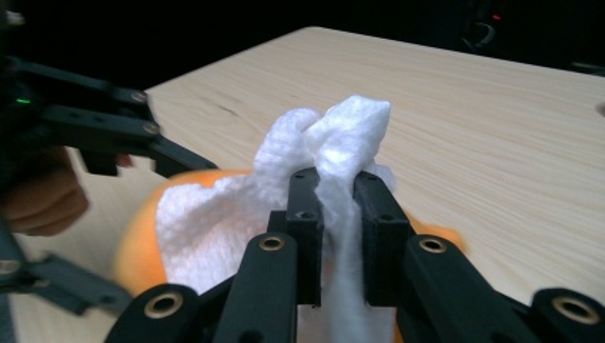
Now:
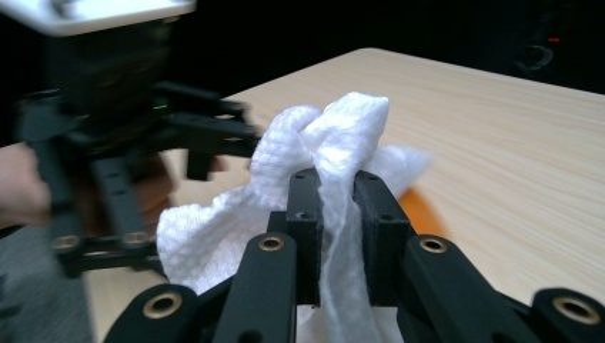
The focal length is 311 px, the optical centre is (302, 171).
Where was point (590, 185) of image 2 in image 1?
[503, 143]
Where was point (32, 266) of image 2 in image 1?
out of view
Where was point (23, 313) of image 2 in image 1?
out of view
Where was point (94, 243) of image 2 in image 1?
moved
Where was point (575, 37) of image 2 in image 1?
[513, 14]
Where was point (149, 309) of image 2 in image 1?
on the gripper
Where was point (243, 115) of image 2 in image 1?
moved
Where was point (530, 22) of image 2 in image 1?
[473, 0]
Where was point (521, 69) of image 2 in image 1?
[468, 46]
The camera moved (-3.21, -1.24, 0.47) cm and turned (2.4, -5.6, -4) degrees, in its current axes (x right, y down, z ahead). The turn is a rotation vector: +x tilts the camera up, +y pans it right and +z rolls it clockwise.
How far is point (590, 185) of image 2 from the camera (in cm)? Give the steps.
In image 1: (503, 143)
Lens distortion: small
With the camera's turn undone = (503, 143) rotated by (-2.4, 5.6, 4) degrees = (550, 171)
Shift in x = 550 - 590 = -40 px
Pixels from centre = 550 - 302 = 248 px
Depth = (focal length · move right - pixels from centre · move ahead) / shift = (311 · (-3.21) - 248 · 0.47) / (-40) = (-998.31 - 116.56) / (-40) = -1114.87 / (-40) = 27.9 cm
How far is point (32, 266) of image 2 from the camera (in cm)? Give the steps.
In image 1: out of view, so can't triangulate
Depth ≈ 116.8 cm
